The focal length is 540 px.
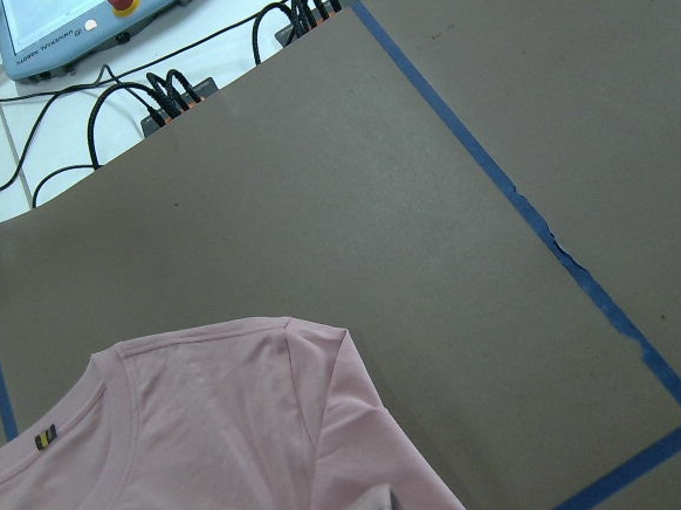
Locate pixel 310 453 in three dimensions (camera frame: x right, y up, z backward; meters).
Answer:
(-0.019, -0.123, -0.336)

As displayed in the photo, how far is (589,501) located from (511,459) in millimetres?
45

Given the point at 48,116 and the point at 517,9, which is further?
the point at 48,116

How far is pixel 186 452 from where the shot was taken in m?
0.362

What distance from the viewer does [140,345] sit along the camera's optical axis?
39.9 cm

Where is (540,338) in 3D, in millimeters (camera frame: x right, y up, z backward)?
(125, -52, -338)

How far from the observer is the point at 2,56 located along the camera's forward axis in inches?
26.76

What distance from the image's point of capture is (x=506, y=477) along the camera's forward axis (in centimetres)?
31.4

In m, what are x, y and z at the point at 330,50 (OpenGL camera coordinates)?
(-0.009, 0.174, -0.462)

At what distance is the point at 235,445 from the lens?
1.166 feet

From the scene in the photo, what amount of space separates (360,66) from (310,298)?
0.664 ft

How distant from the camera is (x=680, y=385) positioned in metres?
0.311

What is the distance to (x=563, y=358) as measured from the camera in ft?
1.084

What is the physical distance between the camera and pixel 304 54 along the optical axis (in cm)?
46.7

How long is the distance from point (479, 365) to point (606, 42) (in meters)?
0.261

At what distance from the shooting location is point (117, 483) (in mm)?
366

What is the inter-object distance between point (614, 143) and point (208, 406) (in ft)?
1.090

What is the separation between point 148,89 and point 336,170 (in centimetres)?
25.1

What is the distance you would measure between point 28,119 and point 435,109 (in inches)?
20.62

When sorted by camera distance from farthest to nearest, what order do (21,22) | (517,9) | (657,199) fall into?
(21,22) → (517,9) → (657,199)

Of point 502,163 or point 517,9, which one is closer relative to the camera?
point 502,163

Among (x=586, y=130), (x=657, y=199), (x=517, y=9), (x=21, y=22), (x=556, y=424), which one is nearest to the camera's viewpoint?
(x=556, y=424)

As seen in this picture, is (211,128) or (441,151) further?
(211,128)
